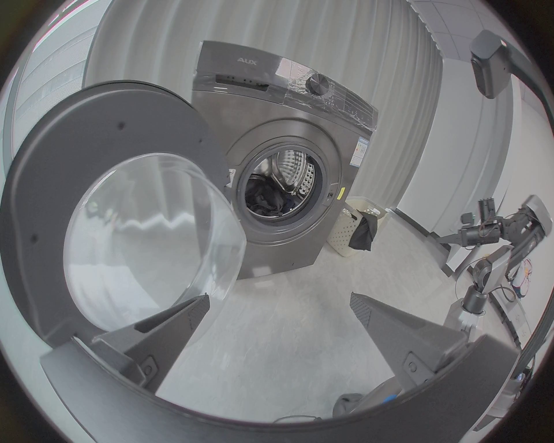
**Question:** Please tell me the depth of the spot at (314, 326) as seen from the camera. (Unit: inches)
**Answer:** 22.3 in

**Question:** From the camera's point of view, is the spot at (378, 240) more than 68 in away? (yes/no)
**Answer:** No

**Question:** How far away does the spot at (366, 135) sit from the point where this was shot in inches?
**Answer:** 17.9 in

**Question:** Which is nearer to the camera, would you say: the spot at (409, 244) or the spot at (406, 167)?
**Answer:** The spot at (409, 244)

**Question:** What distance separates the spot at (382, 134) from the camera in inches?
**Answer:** 45.1 in

